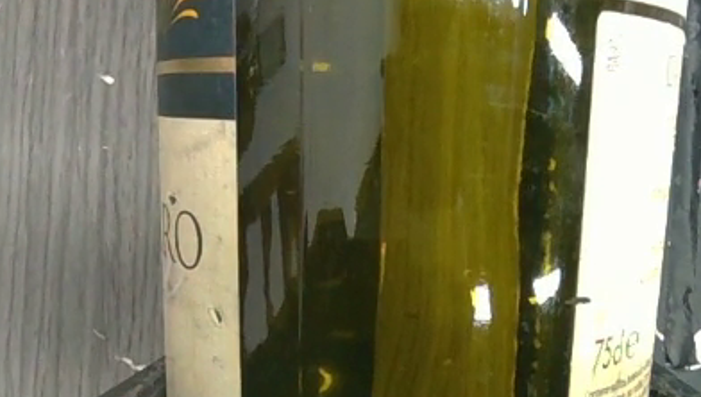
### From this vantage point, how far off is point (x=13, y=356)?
About 21.1cm

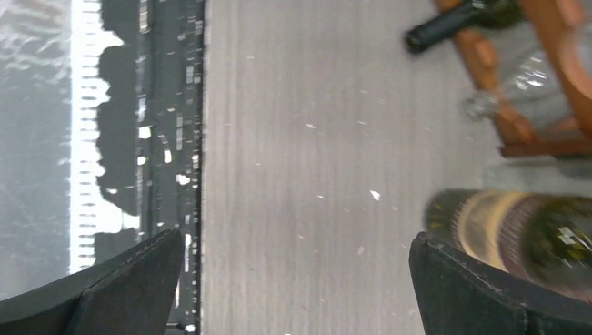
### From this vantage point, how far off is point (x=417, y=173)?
About 45.2cm

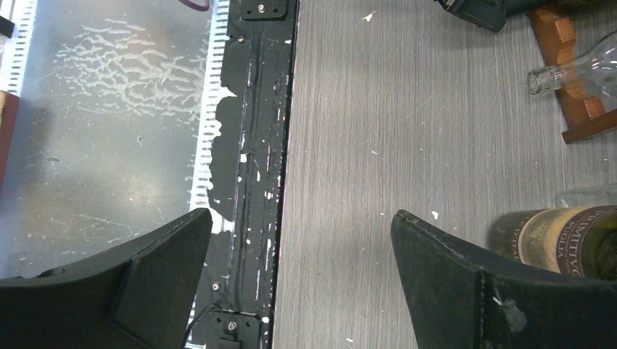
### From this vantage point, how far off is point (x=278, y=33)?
About 45.2cm

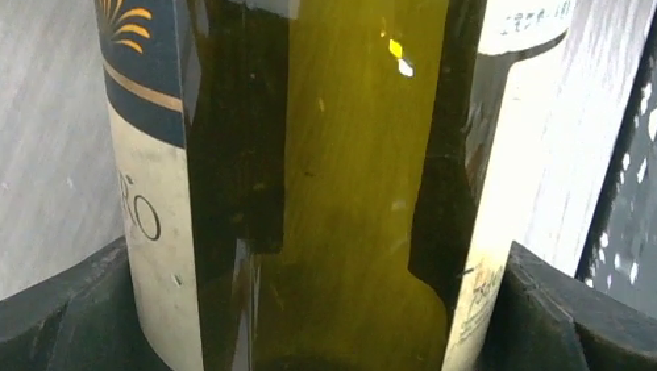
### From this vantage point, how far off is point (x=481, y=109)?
About 7.2cm

